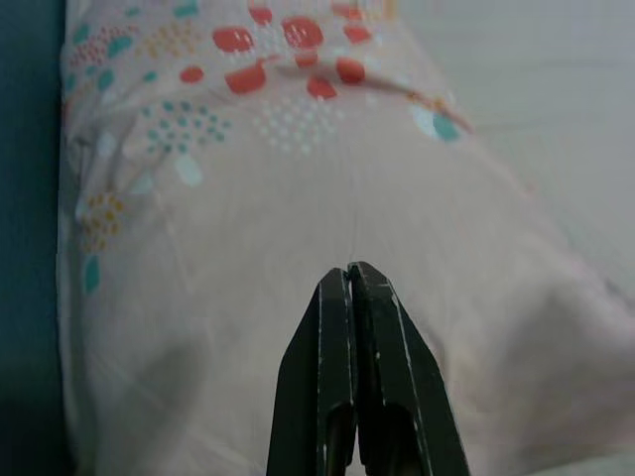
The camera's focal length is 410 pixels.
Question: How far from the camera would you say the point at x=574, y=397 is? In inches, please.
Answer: 9.3 inches

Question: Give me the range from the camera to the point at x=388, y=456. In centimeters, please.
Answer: 6.8 centimeters

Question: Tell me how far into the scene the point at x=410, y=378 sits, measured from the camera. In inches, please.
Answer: 2.7 inches

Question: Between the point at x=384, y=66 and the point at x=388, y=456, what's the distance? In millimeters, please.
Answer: 323 millimeters

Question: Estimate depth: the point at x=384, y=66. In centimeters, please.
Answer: 33.5 centimeters

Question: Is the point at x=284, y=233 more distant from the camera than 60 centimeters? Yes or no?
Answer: no

